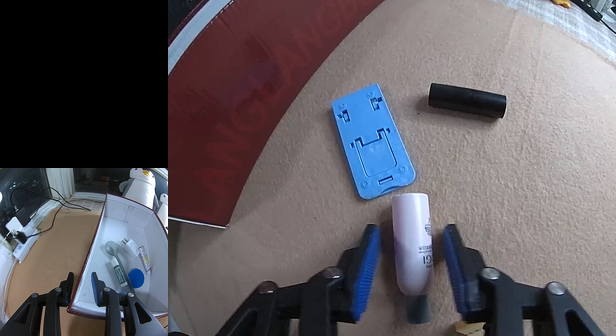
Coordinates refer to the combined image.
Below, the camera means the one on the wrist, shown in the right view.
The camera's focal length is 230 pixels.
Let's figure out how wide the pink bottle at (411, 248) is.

0.020 m

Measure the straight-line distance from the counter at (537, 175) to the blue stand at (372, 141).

0.111 m

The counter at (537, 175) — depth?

0.132 m

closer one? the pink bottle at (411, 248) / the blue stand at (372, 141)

the pink bottle

